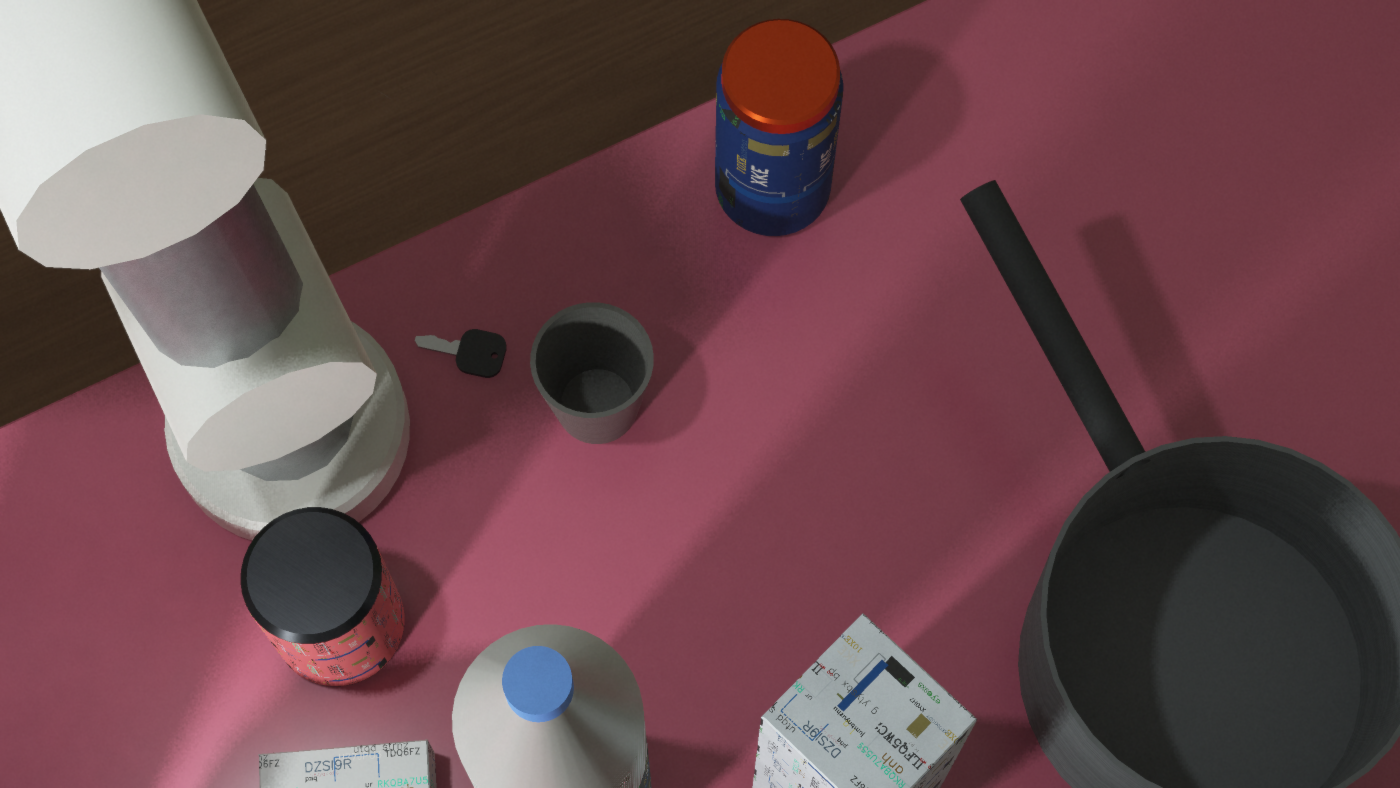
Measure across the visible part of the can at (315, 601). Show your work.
Actual size ≈ 7.2 cm
Edges: (263, 631), (384, 562)
Size in pixels = √((384 − 263)² + (631 − 562)²) = 139 px
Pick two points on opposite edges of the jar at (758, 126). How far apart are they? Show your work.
Actual size ≈ 6.7 cm
Edges: (716, 126), (838, 128)
Size in pixels = √((838 − 716)² + (128 − 126)²) = 122 px
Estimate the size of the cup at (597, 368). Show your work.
Actual size ≈ 7.5 cm
Edges: (559, 311), (633, 422)
Size in pixels = √((633 − 559)² + (422 − 311)²) = 133 px
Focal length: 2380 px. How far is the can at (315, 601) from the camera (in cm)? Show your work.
Distance = focal length × actual size ÷ size in pixels = 2380 × 7.2 ÷ 139 = 123.3 cm
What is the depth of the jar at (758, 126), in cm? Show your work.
Distance = focal length × actual size ÷ size in pixels = 2380 × 6.7 ÷ 122 = 130.7 cm
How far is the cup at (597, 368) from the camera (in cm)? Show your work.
Distance = focal length × actual size ÷ size in pixels = 2380 × 7.5 ÷ 133 = 134.2 cm
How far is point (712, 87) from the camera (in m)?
2.174
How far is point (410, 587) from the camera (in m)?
1.350
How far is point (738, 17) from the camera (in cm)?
219.8
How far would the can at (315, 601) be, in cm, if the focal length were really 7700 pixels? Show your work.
Distance = focal length × actual size ÷ size in pixels = 7700 × 7.2 ÷ 139 = 398.8 cm
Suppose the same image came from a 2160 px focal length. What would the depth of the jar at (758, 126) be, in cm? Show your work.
Distance = focal length × actual size ÷ size in pixels = 2160 × 6.7 ÷ 122 = 118.6 cm
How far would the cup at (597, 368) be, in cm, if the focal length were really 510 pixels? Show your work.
Distance = focal length × actual size ÷ size in pixels = 510 × 7.5 ÷ 133 = 28.8 cm
